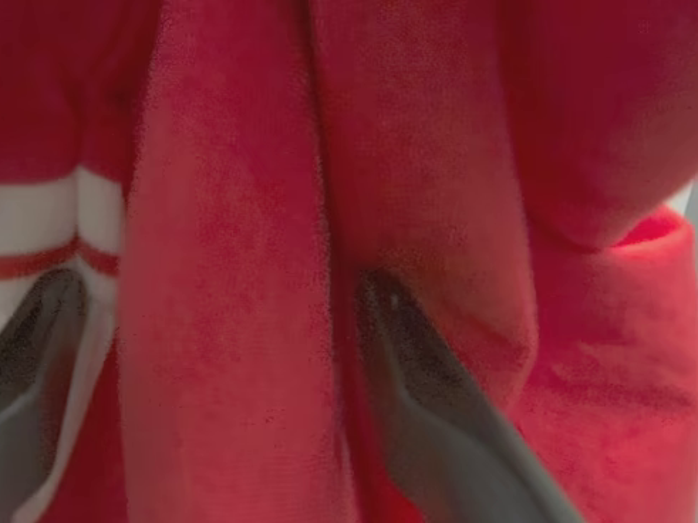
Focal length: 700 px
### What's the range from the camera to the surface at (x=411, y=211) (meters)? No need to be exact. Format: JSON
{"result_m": 0.10}

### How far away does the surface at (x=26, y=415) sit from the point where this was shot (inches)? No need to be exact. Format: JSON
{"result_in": 3}

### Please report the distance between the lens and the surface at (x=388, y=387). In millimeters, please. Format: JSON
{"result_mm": 91}

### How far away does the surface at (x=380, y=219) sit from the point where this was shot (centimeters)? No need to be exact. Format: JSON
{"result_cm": 10}

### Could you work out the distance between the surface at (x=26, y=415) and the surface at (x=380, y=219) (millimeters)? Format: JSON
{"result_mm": 54}

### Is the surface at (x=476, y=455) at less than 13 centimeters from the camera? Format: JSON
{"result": true}

